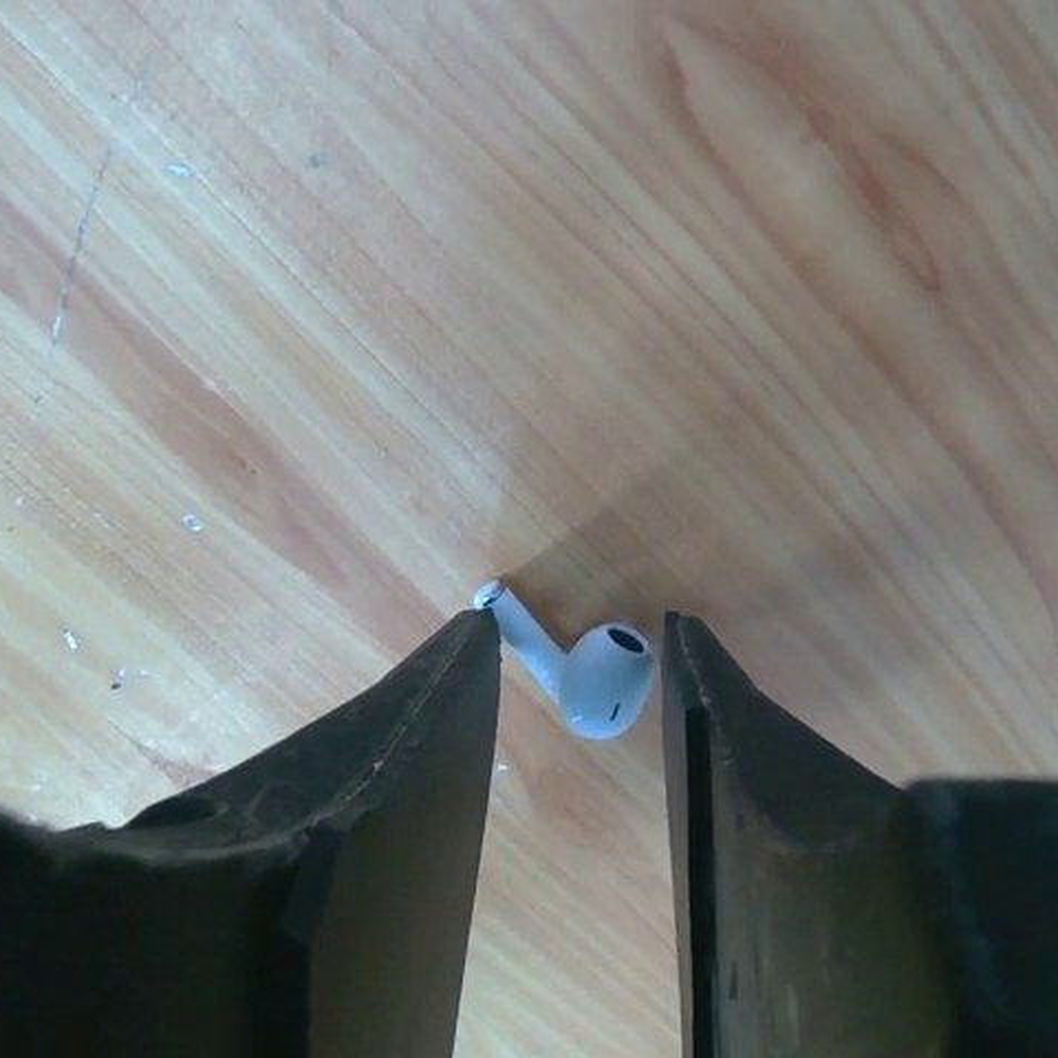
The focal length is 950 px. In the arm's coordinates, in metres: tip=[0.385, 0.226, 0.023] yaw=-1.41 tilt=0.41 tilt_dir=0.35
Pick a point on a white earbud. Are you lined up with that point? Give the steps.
White earbud: at (594, 673)
Where the gripper would land: (578, 612)
Offset right in the picture ≈ 0.003 m
Offset up in the picture ≈ -0.007 m
Picture right, in the arm's axes = (cos(yaw), sin(yaw)) = (cos(-1.41), sin(-1.41)) = (0.160, -0.987)
Picture up, in the arm's axes = (-sin(yaw), cos(yaw)) = (0.987, 0.160)
Move = offset right × picture right + offset up × picture up = 0.003 × (0.160, -0.987) + (-0.007) × (0.987, 0.160) = (-0.006, -0.004) m
Goal = tip + move = (0.385, 0.226) + (-0.006, -0.004) = (0.379, 0.222) m
Length of the move = √((-0.006)² + (-0.004)²) = 0.007 m
Lined up (within 0.02 m)? 0.007 < 0.02, so yes
